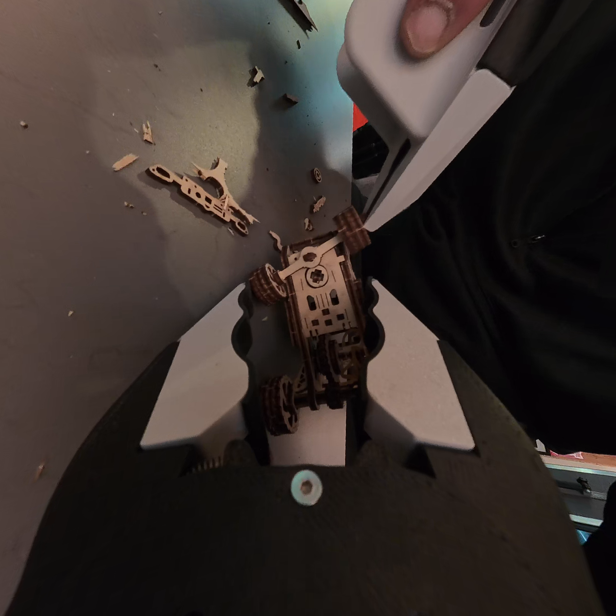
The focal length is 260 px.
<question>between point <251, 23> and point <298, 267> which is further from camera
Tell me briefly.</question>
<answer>That's point <251, 23>.</answer>
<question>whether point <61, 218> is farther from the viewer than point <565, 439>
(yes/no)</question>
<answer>No</answer>
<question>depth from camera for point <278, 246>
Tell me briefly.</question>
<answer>Roughly 0.180m.</answer>
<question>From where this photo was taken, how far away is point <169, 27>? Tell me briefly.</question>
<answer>It's 0.130m away.</answer>
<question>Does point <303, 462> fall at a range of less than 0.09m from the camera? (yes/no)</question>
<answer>No</answer>
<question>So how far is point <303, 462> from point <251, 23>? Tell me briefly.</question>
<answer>Close to 0.316m.</answer>
